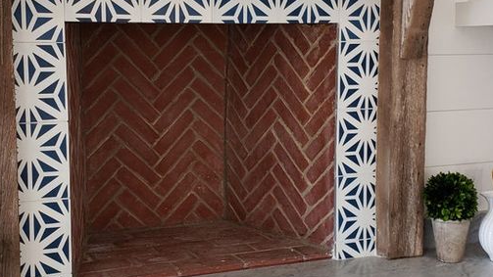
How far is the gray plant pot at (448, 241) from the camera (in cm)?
203.7
